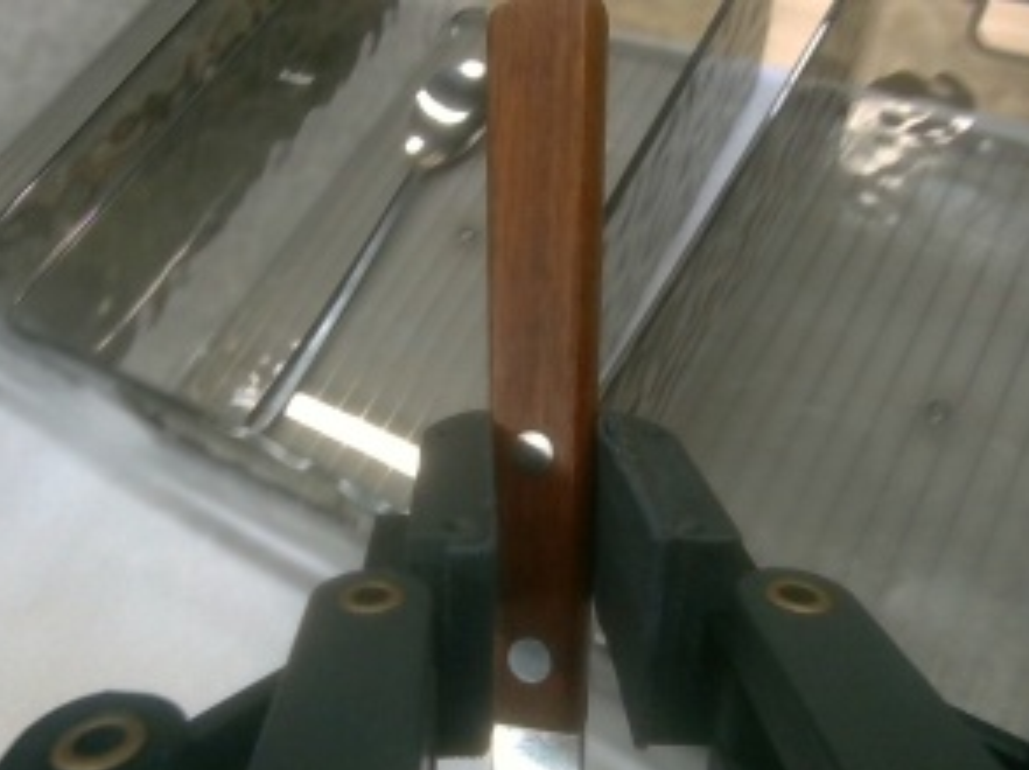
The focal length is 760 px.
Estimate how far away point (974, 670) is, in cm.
20.8
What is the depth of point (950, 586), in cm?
21.8
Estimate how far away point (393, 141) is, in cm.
33.9
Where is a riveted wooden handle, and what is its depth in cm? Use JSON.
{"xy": [544, 36], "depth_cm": 8.1}
